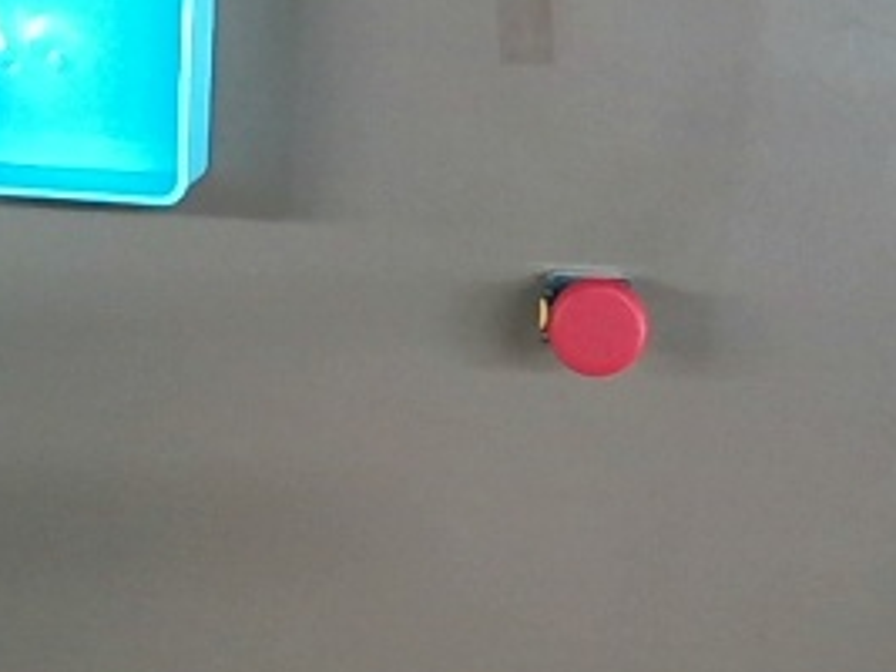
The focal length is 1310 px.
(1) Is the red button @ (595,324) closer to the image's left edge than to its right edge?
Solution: No.
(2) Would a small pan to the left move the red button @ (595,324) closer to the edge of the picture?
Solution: Yes.
